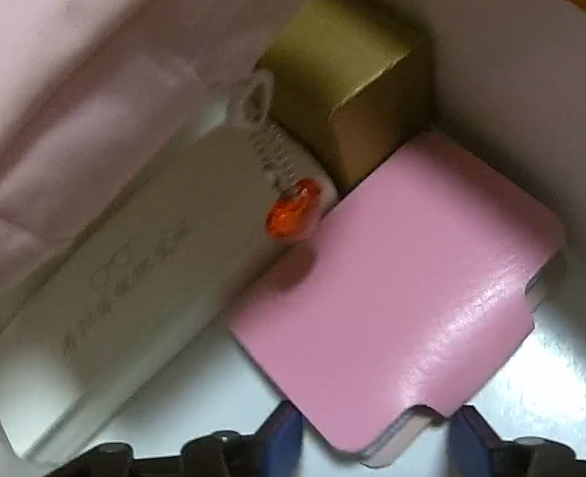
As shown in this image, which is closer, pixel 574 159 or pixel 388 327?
pixel 574 159

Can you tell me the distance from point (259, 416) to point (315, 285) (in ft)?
0.161

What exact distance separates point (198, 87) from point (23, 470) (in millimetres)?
178

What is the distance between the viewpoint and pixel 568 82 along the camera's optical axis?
0.110m

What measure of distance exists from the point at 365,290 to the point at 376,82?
6.5 centimetres

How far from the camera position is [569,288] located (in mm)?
156

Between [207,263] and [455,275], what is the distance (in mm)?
81

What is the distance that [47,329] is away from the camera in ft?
0.601

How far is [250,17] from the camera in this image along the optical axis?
0.078 metres

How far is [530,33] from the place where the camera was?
0.365ft

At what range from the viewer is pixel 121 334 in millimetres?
173

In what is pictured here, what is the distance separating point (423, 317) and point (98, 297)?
0.114 meters

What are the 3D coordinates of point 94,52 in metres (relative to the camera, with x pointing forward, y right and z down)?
(0.071, -0.031, -0.028)

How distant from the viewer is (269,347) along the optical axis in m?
0.169

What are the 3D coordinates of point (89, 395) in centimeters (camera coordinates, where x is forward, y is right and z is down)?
(17.2, -7.5, 5.4)

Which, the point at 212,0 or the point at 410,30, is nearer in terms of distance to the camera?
the point at 212,0

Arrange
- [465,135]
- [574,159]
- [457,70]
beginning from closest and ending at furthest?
[574,159] < [457,70] < [465,135]

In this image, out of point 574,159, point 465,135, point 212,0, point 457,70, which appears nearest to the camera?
point 212,0

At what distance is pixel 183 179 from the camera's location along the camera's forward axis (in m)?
0.190

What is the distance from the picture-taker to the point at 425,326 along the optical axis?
155 mm

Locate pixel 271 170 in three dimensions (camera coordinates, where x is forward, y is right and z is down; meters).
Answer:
(0.177, -0.007, -0.023)

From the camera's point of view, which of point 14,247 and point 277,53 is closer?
point 14,247

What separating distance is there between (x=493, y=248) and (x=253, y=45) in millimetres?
108
